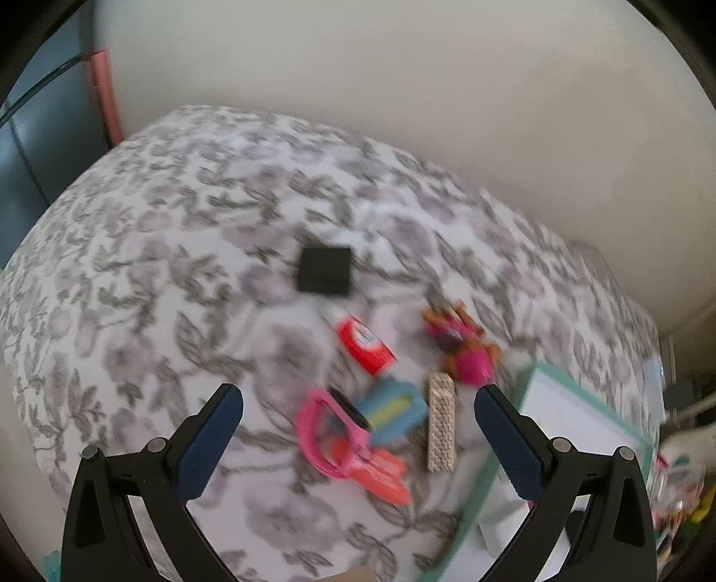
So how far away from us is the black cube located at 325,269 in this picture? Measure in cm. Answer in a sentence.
The scene depth at the black cube located at 325,269 is 23.6 cm.
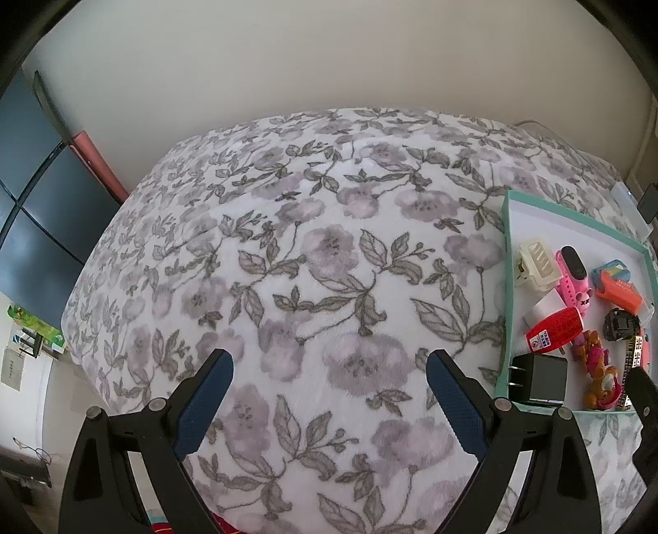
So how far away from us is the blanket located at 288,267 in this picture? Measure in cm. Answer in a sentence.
The scene depth at the blanket located at 288,267 is 27.9 cm.
